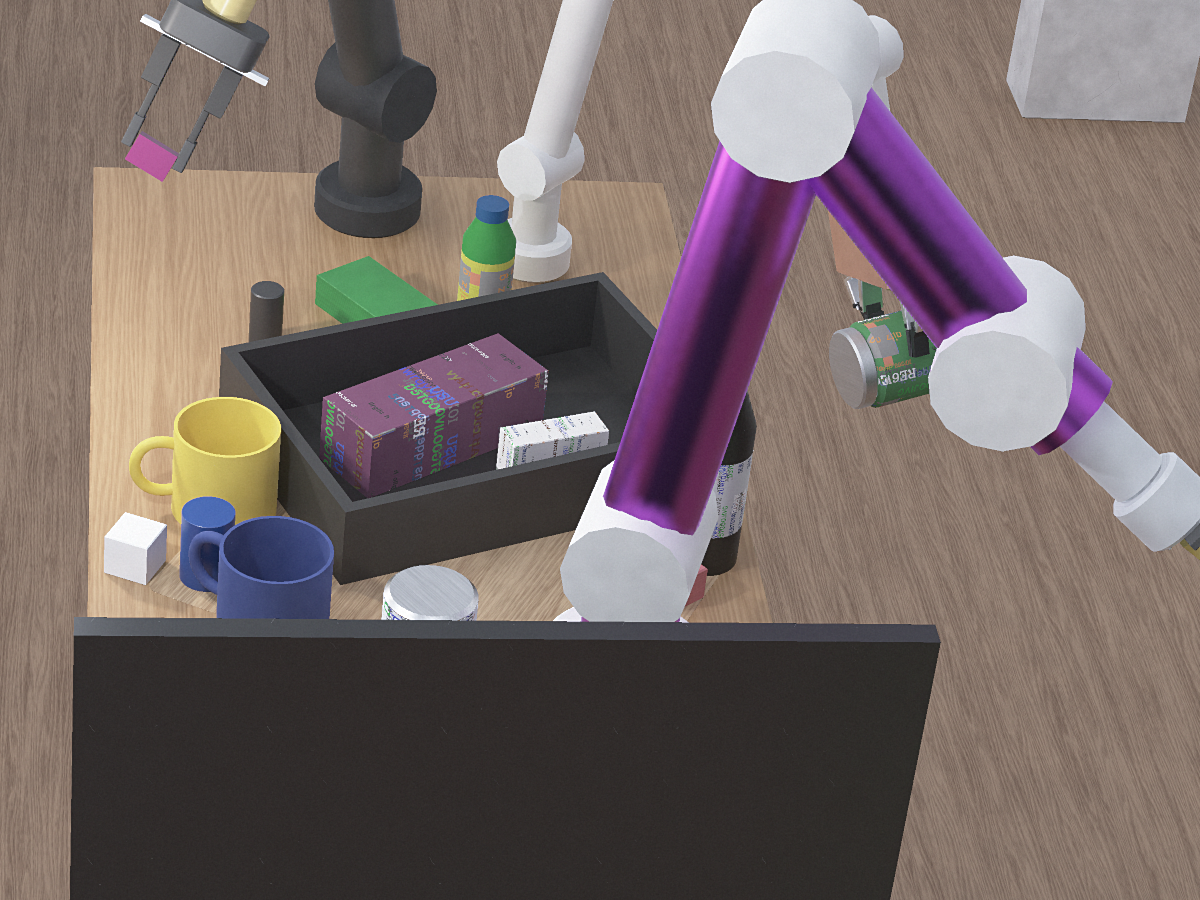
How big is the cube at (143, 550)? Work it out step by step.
Actual size ≈ 5.5 cm
Edge pixels: (104, 539), (165, 557)
Size in pixels = √((165 - 104)² + (557 - 539)²) = 64 px
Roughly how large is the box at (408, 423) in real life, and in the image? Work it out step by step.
Actual size ≈ 21.6 cm
Edge pixels: (319, 457), (548, 371)
Size in pixels = √((548 - 319)² + (457 - 371)²) = 245 px
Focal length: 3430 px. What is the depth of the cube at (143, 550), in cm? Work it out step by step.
Distance = focal length × actual size / size in pixels = 3430 × 5.5 / 64 = 294.8 cm
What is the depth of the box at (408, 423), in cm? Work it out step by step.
Distance = focal length × actual size / size in pixels = 3430 × 21.6 / 245 = 302.4 cm
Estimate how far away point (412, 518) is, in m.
2.846
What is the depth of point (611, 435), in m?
3.065
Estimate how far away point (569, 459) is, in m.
2.901
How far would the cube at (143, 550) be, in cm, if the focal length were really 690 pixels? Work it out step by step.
Distance = focal length × actual size / size in pixels = 690 × 5.5 / 64 = 59.3 cm
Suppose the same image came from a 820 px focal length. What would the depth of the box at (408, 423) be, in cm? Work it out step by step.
Distance = focal length × actual size / size in pixels = 820 × 21.6 / 245 = 72.3 cm
